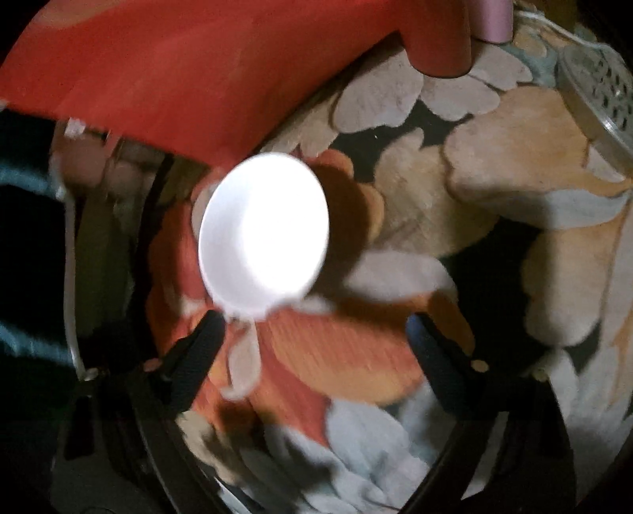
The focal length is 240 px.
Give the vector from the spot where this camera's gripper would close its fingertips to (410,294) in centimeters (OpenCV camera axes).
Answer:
(6.3, -0.9, 1.8)

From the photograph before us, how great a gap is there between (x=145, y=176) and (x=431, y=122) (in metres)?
0.43

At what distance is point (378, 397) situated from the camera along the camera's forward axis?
0.14 meters

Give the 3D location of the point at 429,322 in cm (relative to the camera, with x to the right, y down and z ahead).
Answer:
(5.2, 3.1, 9.6)

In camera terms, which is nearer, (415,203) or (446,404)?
(446,404)

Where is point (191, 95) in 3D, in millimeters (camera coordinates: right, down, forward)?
(-93, -120, 141)

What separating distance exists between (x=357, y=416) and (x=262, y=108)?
0.862 ft

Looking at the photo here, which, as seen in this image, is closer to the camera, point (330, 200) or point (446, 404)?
point (446, 404)

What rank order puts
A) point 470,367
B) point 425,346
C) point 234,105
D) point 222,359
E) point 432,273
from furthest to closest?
1. point 222,359
2. point 234,105
3. point 432,273
4. point 425,346
5. point 470,367

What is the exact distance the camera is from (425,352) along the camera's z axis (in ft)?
0.29

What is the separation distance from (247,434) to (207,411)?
64 mm

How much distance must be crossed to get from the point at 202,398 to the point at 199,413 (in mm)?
30

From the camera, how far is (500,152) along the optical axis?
12.5 centimetres

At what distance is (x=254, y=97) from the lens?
16.9cm

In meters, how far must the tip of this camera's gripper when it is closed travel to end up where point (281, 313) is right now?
0.07

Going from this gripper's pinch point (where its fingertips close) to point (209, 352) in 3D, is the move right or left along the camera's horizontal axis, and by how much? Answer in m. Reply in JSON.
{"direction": "left", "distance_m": 0.044}

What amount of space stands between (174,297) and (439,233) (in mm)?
294

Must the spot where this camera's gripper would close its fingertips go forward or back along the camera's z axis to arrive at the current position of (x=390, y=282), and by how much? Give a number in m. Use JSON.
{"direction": "forward", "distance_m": 0.026}

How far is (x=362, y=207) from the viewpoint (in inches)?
6.74

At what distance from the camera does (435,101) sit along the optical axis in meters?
0.15

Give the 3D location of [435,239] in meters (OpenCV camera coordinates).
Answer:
(0.081, -0.008, 0.144)

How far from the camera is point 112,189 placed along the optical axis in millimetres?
285

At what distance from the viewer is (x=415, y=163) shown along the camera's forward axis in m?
0.16

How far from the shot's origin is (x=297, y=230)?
172 mm

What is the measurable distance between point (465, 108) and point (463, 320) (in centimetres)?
16.0

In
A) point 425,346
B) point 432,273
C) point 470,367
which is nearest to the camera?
point 470,367

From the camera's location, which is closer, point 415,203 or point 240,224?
point 415,203
